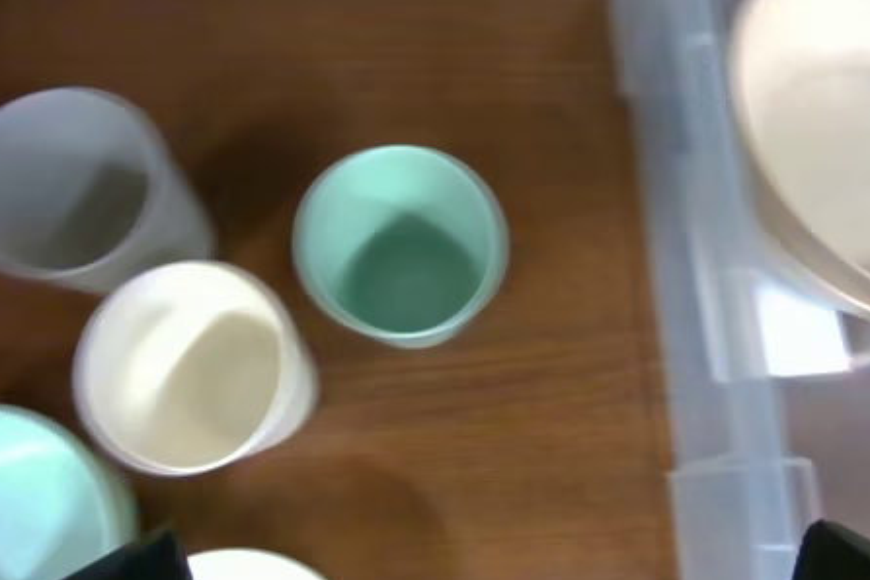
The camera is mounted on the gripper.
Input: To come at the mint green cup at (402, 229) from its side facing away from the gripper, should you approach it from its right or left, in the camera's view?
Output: left
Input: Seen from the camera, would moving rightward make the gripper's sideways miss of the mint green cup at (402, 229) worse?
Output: yes
